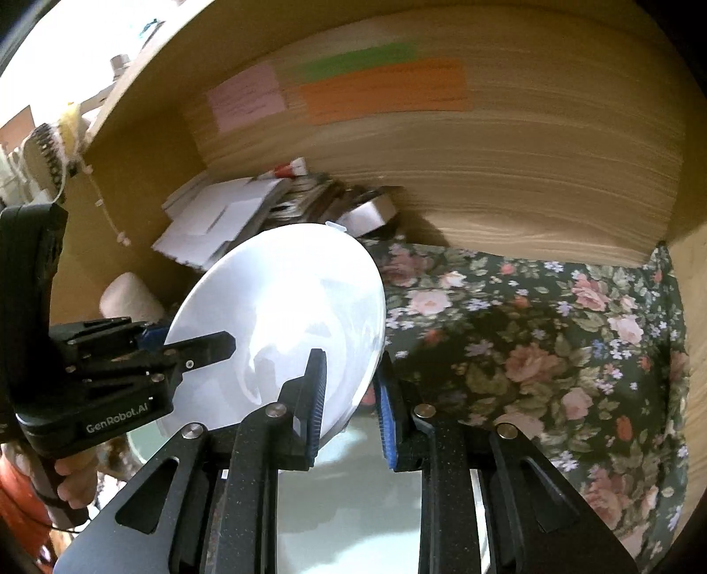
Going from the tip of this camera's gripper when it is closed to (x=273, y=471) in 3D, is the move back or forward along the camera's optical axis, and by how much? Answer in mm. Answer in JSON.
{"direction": "back", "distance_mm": 70}

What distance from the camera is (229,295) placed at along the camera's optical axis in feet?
0.588

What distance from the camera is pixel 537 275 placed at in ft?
1.000

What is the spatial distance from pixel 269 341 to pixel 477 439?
14.0 centimetres

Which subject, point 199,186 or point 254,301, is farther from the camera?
point 199,186

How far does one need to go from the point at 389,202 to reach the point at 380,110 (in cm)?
12.7

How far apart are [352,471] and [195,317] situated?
0.578 ft

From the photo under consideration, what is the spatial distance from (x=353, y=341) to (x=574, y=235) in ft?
1.118

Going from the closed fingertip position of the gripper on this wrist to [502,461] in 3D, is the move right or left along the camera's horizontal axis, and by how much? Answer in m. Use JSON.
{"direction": "right", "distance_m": 0.041}

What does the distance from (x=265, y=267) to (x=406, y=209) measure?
0.838 feet

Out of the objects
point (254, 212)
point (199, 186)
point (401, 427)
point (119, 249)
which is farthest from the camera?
point (199, 186)

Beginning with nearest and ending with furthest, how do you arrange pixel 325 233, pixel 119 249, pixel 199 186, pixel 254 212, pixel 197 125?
pixel 325 233
pixel 254 212
pixel 119 249
pixel 197 125
pixel 199 186

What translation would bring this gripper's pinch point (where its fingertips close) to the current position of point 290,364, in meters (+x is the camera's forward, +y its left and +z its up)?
(0.030, 0.035, -0.007)

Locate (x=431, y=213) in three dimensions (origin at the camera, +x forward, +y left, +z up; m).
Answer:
(0.354, -0.117, 0.111)

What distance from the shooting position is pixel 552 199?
10.00 inches

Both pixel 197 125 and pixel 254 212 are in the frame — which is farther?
pixel 197 125

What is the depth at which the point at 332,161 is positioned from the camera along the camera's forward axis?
0.356 metres

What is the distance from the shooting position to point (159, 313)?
341 mm

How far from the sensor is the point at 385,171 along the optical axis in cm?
33.7

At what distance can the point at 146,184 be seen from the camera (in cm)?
34.1

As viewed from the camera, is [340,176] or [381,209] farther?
[340,176]

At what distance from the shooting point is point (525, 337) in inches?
9.64

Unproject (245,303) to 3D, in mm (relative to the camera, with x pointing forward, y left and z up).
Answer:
(183, 71, -7)

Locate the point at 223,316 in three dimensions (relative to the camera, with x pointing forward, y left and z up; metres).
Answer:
(0.178, 0.086, -0.016)

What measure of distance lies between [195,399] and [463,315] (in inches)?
10.76

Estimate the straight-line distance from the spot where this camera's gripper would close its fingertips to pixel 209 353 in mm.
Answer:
86

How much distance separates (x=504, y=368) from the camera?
0.231 meters
